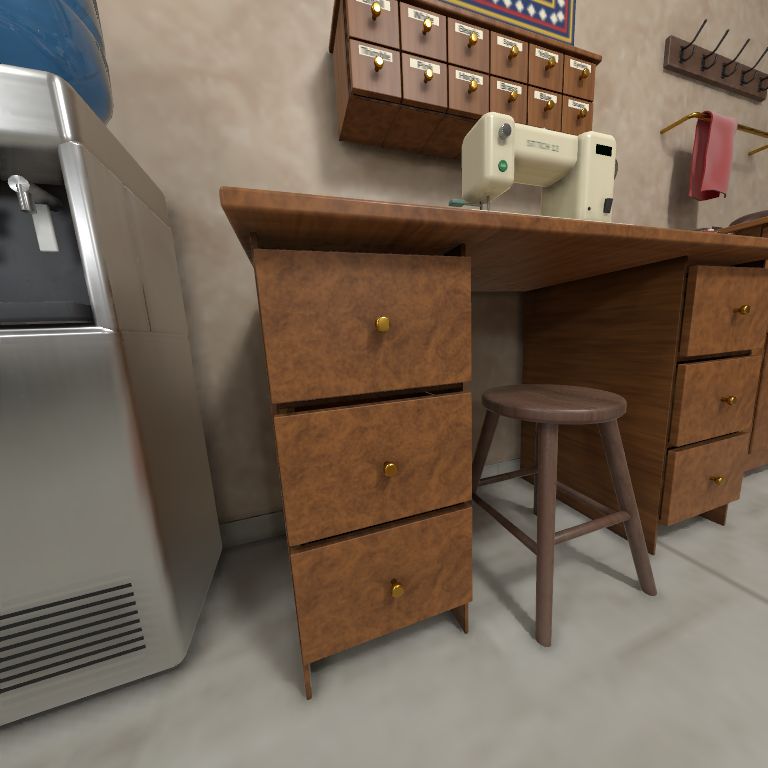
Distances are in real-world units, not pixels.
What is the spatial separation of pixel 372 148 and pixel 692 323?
3.072 feet

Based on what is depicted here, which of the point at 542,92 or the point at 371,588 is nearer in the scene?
the point at 371,588

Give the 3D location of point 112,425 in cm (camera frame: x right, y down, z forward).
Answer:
(-42.7, 6.5, 44.3)

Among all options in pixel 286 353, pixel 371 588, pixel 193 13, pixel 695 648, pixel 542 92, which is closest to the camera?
pixel 286 353

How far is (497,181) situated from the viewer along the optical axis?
590 mm

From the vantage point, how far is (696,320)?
62.7 centimetres

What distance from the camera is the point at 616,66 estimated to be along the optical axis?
1.05 meters

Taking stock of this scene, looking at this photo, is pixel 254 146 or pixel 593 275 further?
pixel 593 275

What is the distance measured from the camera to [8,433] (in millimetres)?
406

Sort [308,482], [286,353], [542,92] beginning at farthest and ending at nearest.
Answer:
[542,92], [308,482], [286,353]

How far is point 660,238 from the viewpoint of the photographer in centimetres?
50.2

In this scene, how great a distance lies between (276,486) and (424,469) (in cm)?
60.8

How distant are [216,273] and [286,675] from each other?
90.7cm

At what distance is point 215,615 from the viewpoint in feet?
2.10

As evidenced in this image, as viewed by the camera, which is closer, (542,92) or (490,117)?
(490,117)

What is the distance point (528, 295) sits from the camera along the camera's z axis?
40.68 inches

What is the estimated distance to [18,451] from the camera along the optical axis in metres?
0.41

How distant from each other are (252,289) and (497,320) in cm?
83.3

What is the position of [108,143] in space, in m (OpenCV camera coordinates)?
(-0.451, -0.393, 0.460)

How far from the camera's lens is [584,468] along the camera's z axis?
2.931 feet

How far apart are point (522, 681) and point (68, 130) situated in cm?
110.0

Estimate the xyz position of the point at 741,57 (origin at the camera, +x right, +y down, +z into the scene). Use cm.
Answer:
(159.0, -145.2, 125.0)

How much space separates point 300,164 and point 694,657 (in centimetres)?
138.8
